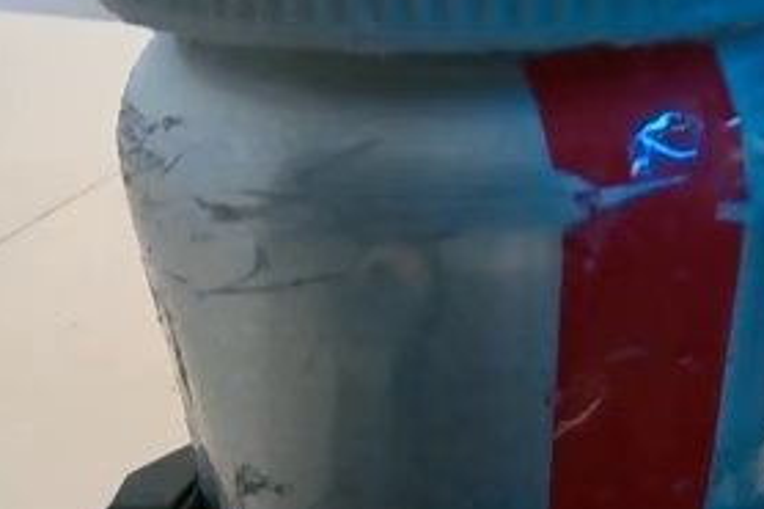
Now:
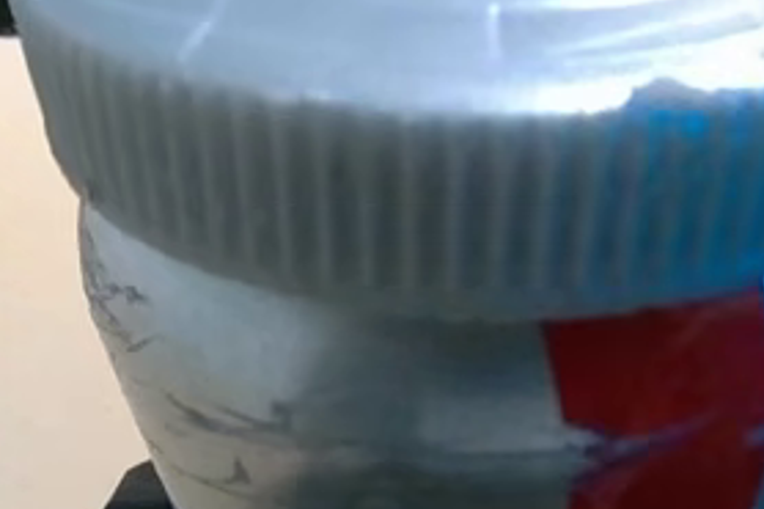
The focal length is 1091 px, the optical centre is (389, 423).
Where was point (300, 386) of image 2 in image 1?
moved
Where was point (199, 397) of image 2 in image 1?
moved
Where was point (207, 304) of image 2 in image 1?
moved
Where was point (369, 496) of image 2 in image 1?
moved
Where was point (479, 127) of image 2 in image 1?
moved
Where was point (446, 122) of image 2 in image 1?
moved
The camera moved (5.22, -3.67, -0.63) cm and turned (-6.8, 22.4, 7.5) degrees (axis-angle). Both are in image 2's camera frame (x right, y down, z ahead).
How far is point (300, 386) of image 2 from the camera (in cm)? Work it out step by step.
In image 1: it moved, so can't triangulate
Depth ≈ 6.2 cm
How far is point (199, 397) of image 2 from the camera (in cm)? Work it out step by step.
In image 1: it moved, so can't triangulate
Depth ≈ 6.7 cm
